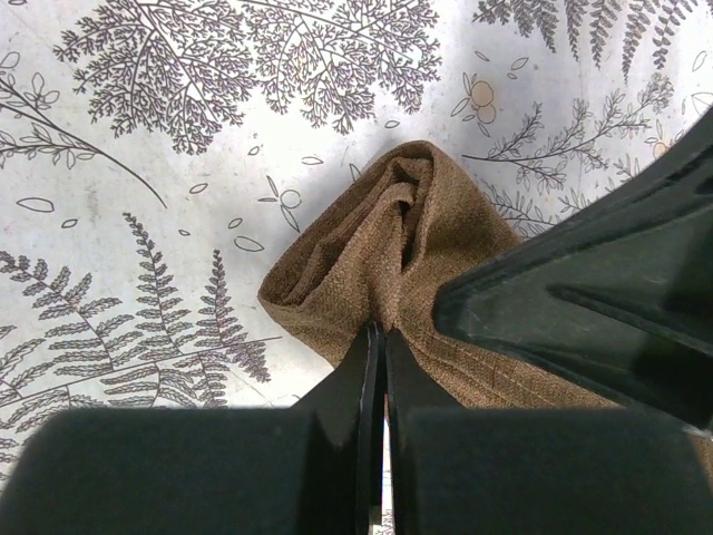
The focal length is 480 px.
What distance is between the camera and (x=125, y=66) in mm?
144

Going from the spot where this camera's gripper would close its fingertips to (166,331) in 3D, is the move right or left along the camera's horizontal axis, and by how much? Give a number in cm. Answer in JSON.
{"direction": "left", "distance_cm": 6.9}

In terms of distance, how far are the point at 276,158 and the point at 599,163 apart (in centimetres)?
14.5

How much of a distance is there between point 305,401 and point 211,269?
85 mm

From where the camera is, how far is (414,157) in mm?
165

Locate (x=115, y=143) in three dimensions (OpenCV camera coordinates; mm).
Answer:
(-71, -37, 146)

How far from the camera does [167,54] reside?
0.147m

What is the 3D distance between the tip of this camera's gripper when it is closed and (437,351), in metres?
0.023

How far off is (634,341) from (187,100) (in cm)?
14.9

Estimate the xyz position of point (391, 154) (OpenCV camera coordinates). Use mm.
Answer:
(13, -39, 167)

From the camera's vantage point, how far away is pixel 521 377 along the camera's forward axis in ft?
0.555

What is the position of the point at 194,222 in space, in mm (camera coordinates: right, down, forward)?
(-51, -14, 156)

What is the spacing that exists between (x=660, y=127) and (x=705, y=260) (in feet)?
0.461

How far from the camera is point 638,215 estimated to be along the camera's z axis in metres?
0.113

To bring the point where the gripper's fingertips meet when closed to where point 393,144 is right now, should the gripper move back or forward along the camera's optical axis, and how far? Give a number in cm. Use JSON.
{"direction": "forward", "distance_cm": 2.7}

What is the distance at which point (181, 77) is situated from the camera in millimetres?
149

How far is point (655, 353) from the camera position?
0.125m

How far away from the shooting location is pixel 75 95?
141 millimetres

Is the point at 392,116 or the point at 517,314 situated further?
the point at 392,116

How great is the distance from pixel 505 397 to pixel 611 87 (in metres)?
0.146

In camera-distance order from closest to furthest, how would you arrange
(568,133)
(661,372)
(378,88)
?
(661,372)
(378,88)
(568,133)

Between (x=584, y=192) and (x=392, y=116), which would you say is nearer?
(x=392, y=116)

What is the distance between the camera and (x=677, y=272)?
0.114m

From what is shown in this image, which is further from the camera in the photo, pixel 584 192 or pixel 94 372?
pixel 584 192

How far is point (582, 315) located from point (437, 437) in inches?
4.24

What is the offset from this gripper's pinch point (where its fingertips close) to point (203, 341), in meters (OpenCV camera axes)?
(-0.059, 0.004, 0.013)

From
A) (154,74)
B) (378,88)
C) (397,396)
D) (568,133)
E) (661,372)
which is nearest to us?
(397,396)
